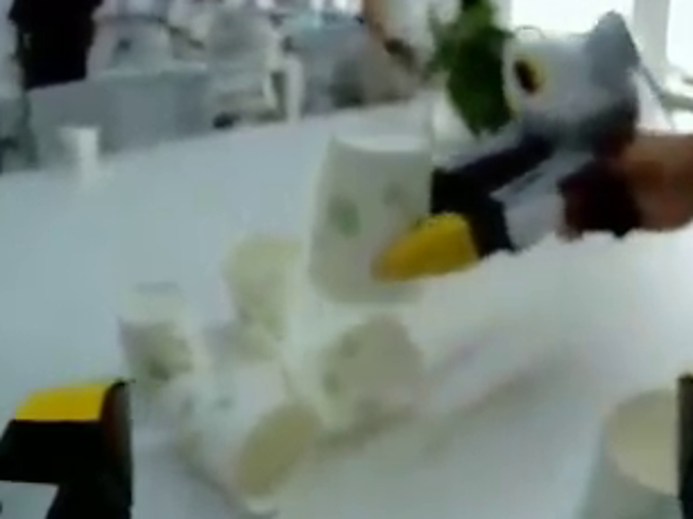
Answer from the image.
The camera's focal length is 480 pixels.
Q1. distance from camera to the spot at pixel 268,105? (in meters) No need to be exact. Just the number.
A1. 2.93

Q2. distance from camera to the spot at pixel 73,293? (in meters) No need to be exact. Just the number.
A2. 0.46

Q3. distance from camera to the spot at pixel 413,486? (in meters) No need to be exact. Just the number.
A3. 0.28

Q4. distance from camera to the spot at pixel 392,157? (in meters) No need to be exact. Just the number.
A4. 0.23

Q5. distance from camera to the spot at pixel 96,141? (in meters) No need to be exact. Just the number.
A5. 0.81

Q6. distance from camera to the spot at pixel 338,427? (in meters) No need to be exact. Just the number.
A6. 0.30

